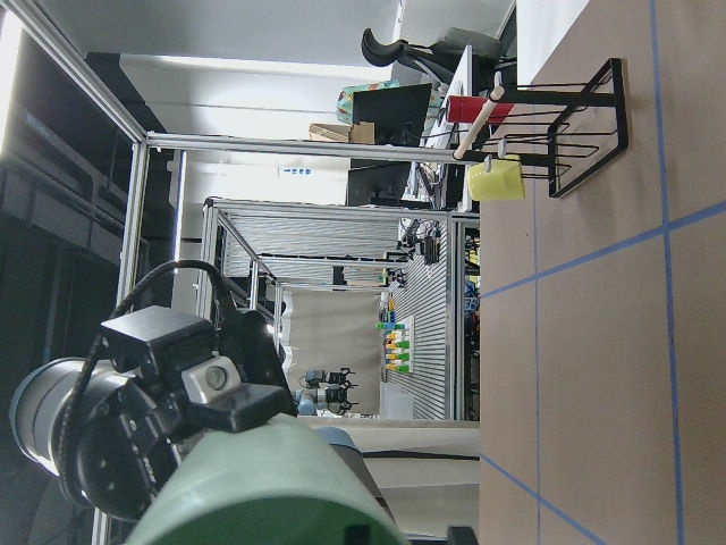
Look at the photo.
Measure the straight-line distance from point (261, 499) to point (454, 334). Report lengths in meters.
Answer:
The segment joining point (261, 499) and point (454, 334) has a length of 1.92 meters.
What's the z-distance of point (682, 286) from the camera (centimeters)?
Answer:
The depth of point (682, 286) is 57 centimeters.
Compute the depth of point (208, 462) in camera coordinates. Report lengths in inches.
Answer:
From where the picture was taken, point (208, 462) is about 7 inches away.
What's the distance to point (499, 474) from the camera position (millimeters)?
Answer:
The z-distance from the camera to point (499, 474) is 1166 millimeters.
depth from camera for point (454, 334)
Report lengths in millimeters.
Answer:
Measured from the camera, point (454, 334) is 2027 millimeters away.
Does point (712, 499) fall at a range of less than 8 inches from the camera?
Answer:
No.
